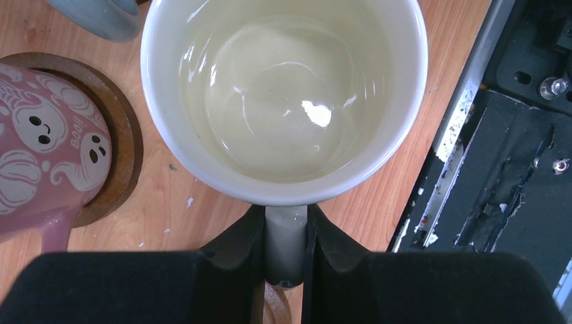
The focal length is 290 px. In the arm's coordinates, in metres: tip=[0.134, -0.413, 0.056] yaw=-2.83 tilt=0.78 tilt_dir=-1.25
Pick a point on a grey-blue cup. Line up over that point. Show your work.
Grey-blue cup: at (110, 17)
Going straight down, the gripper lands at: (289, 201)
Gap right in the image ≈ -0.076 m
Gap up in the image ≈ 0.081 m
Image right, in the arm's axes = (cos(yaw), sin(yaw)) = (cos(-2.83), sin(-2.83)) = (-0.952, -0.307)
Image up, in the arm's axes = (-sin(yaw), cos(yaw)) = (0.307, -0.952)
Move = gap right × image right + gap up × image up = -0.076 × (-0.952, -0.307) + 0.081 × (0.307, -0.952) = (0.097, -0.054) m
Goal = tip + move = (0.134, -0.413) + (0.097, -0.054) = (0.231, -0.467) m
Length of the move = √(0.097² + (-0.054)²) = 0.111 m
Already lined up (within 0.02 m)? 0.111 ≥ 0.02, so no
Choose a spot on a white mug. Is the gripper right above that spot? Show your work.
White mug: at (314, 61)
Going straight down, the gripper lands at: (289, 201)
Gap right in the image ≈ 0.010 m
Gap up in the image ≈ 0.067 m
Image right, in the arm's axes = (cos(yaw), sin(yaw)) = (cos(-2.83), sin(-2.83)) = (-0.952, -0.307)
Image up, in the arm's axes = (-sin(yaw), cos(yaw)) = (0.307, -0.952)
Move = gap right × image right + gap up × image up = 0.010 × (-0.952, -0.307) + 0.067 × (0.307, -0.952) = (0.011, -0.067) m
Goal = tip + move = (0.134, -0.413) + (0.011, -0.067) = (0.145, -0.480) m
Length of the move = √(0.011² + (-0.067)²) = 0.068 m
Lined up (within 0.02 m)? 0.068 ≥ 0.02, so no
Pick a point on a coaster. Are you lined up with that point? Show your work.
Coaster: at (88, 79)
Going straight down, the gripper lands at: (289, 201)
Gap right in the image ≈ -0.123 m
Gap up in the image ≈ 0.065 m
Image right, in the arm's axes = (cos(yaw), sin(yaw)) = (cos(-2.83), sin(-2.83)) = (-0.952, -0.307)
Image up, in the arm's axes = (-sin(yaw), cos(yaw)) = (0.307, -0.952)
Move = gap right × image right + gap up × image up = -0.123 × (-0.952, -0.307) + 0.065 × (0.307, -0.952) = (0.137, -0.024) m
Goal = tip + move = (0.134, -0.413) + (0.137, -0.024) = (0.271, -0.437) m
Length of the move = √(0.137² + (-0.024)²) = 0.139 m
Lined up (within 0.02 m)? 0.139 ≥ 0.02, so no
